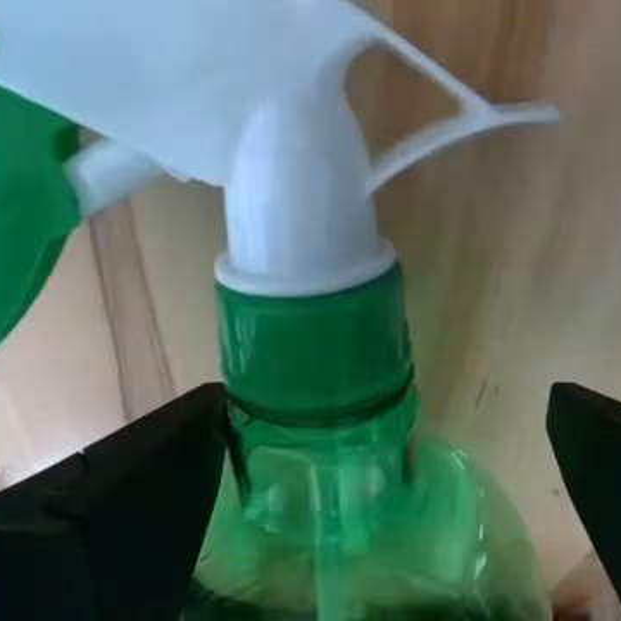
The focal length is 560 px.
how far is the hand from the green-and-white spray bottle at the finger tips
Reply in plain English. Around 1 in to the green-and-white spray bottle.
